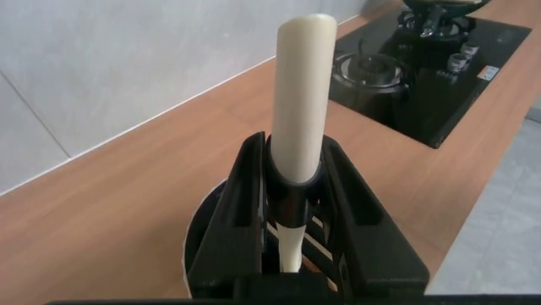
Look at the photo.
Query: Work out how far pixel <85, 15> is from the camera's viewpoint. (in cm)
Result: 43.6 cm
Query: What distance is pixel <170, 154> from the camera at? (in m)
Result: 0.521 m
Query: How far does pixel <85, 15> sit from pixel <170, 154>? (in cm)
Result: 25.9 cm
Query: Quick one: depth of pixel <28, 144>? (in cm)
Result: 47.3 cm
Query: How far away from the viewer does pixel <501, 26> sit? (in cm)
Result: 81.0 cm
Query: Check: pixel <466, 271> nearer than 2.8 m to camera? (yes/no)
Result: yes
